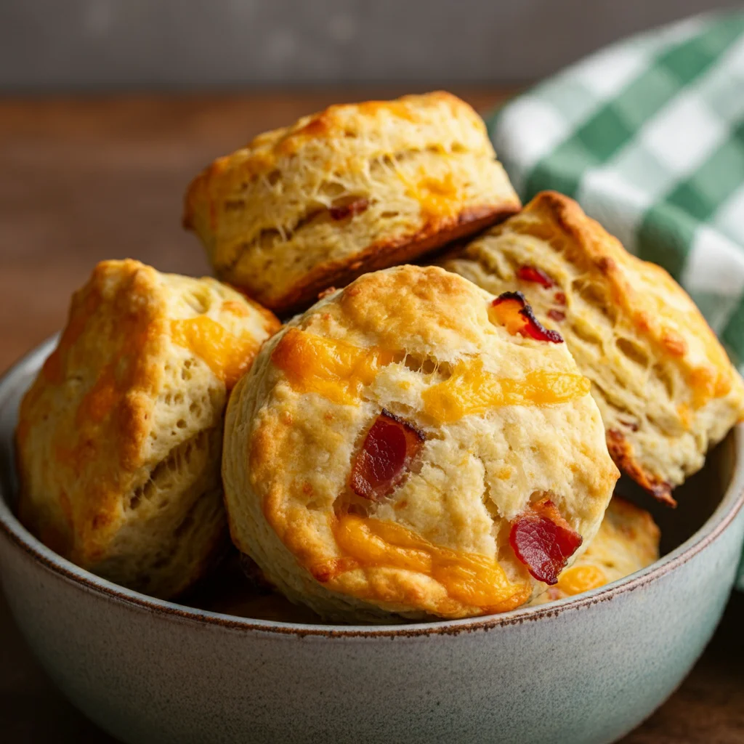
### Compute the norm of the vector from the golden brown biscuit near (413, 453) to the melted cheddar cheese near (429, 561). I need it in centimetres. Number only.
2.0

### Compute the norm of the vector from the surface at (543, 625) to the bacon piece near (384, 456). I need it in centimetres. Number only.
4.0

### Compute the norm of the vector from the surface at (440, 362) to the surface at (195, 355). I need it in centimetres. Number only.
5.2

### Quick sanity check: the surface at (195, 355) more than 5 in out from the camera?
yes

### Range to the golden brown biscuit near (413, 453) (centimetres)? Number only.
27.9

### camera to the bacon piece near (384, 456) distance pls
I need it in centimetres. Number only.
28.0

